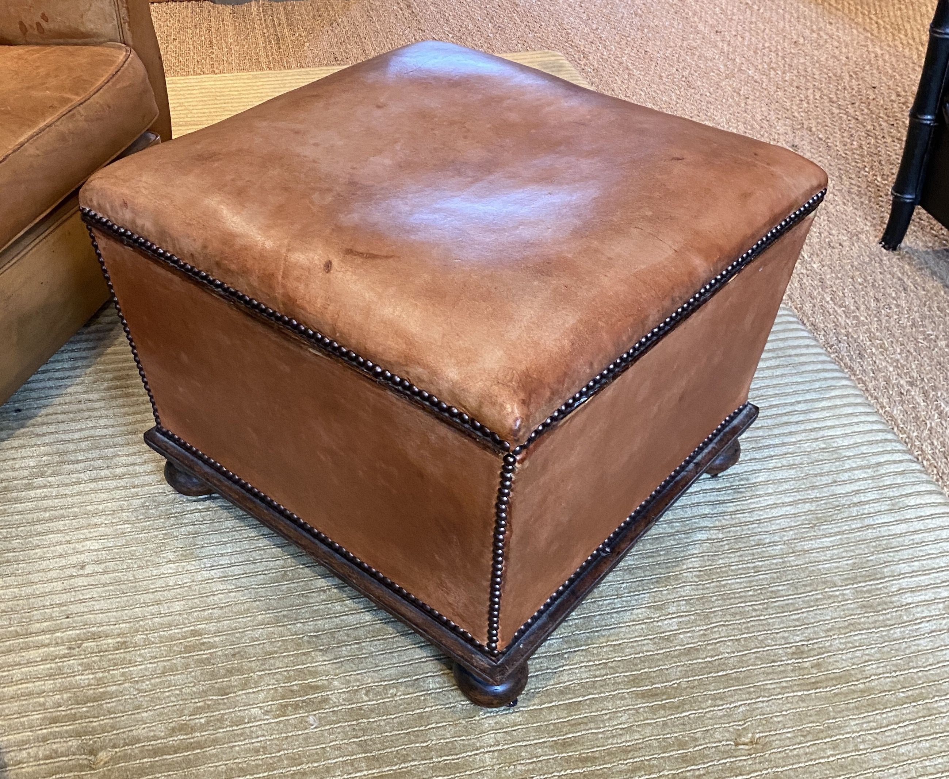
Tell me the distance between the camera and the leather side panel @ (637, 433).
~1.48 m
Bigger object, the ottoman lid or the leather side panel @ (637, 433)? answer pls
The ottoman lid
